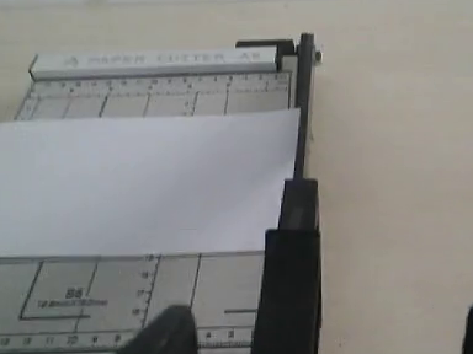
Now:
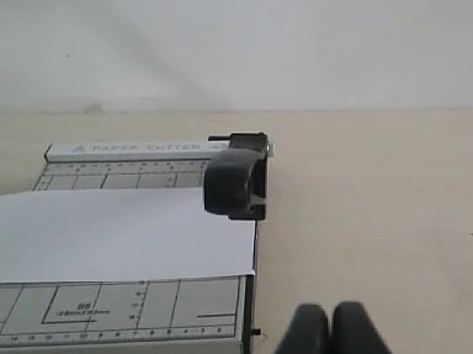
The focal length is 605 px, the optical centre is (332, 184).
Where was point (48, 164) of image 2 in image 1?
[35, 82]
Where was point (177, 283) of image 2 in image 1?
[197, 259]
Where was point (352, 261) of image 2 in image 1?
[428, 213]
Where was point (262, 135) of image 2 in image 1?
[307, 37]
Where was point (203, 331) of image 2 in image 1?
[232, 335]
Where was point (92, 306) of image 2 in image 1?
[85, 294]
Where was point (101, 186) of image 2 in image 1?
[100, 113]
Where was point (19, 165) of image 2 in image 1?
[8, 78]
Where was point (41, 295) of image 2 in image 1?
[19, 276]
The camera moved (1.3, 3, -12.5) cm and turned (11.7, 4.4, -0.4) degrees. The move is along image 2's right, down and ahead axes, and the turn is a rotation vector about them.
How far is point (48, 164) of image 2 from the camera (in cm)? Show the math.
In image 1: (35, 82)
Lens distortion: small
With the camera's turn undone = (35, 82) rotated by (-11.7, -4.4, 0.4) degrees = (-20, 203)
Disparity in x = -20 - 48 = -68 px
Pixels from centre = -20 - 332 = -352 px
Depth = (focal length · move right - pixels from centre · move ahead) / disparity = (605 · 1.3 - (-352) · (-12.5)) / (-68) = (786.5 - 4400) / (-68) = -3613.5 / (-68) = 53.1 cm
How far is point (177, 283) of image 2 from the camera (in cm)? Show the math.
In image 1: (197, 259)
Lens distortion: small
With the camera's turn undone = (197, 259) rotated by (-11.7, -4.4, 0.4) degrees = (138, 391)
Disparity in y = 391 - 283 = 108 px
Pixels from centre = 391 - 184 = 207 px
Depth = (focal length · move down - pixels from centre · move ahead) / disparity = (605 · 3 - 207 · (-12.5)) / 108 = (1815 - (-2587.5)) / 108 = 4402.5 / 108 = 40.8 cm
